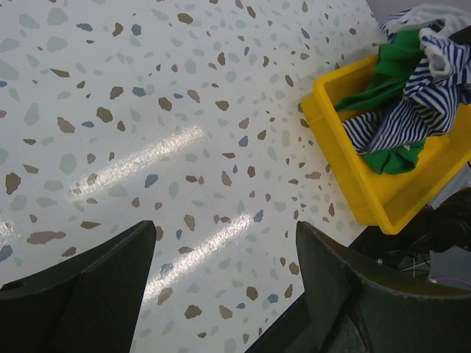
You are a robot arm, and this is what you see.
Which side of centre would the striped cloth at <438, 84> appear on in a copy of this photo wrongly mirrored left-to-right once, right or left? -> left
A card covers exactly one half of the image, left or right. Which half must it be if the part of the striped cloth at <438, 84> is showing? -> left
